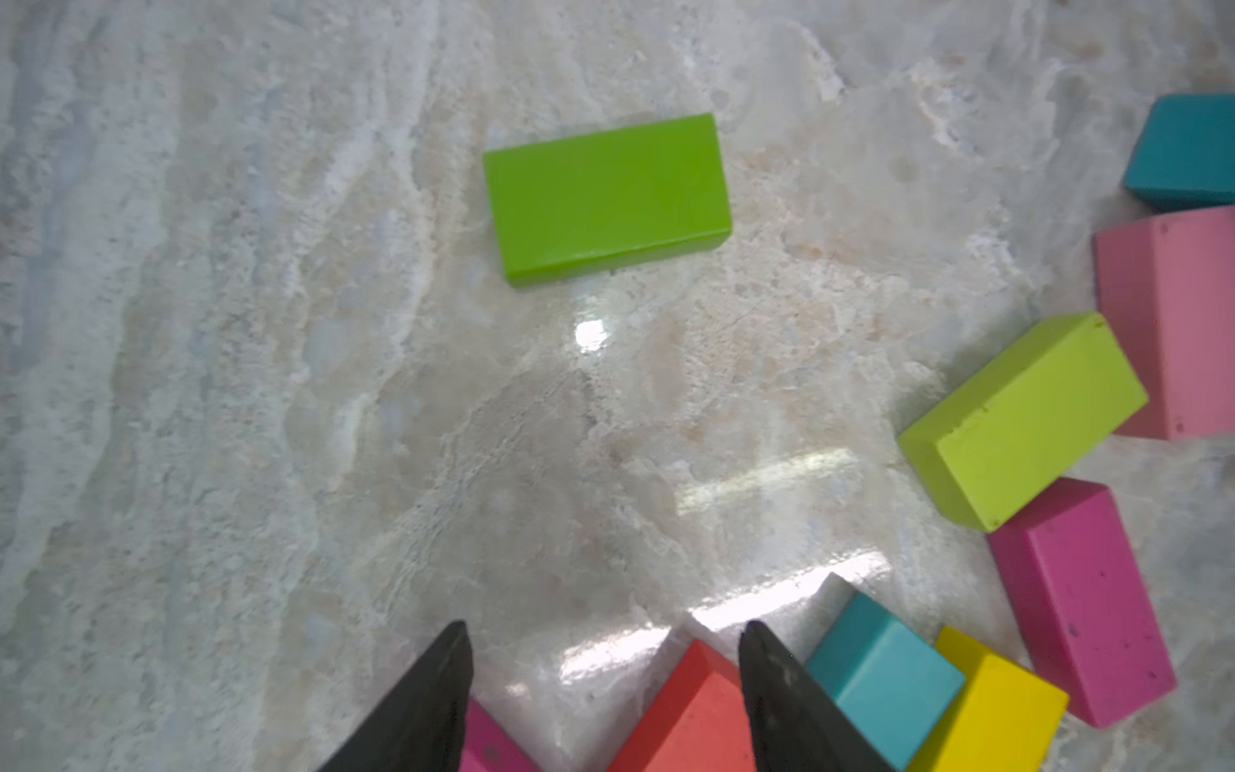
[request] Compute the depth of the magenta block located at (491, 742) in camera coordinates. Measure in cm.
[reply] It's 11.8 cm away.
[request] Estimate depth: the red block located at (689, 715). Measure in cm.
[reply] Somewhere near 11.5 cm.
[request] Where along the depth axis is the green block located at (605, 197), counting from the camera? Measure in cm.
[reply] Close to 10.8 cm.
